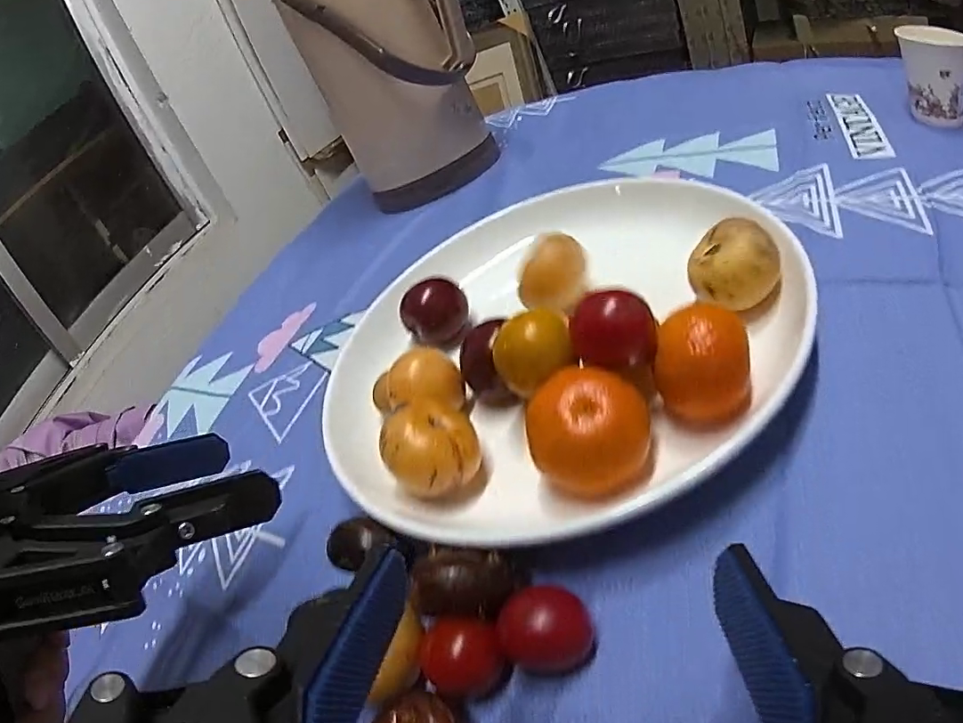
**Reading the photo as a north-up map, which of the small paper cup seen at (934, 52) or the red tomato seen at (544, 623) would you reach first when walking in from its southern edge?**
the red tomato

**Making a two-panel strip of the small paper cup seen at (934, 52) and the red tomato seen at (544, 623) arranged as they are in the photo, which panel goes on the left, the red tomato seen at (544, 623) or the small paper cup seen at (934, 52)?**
the red tomato

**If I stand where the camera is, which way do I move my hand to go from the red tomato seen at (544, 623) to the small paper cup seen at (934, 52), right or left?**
right

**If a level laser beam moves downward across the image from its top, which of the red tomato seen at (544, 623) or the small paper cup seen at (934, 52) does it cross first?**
the small paper cup

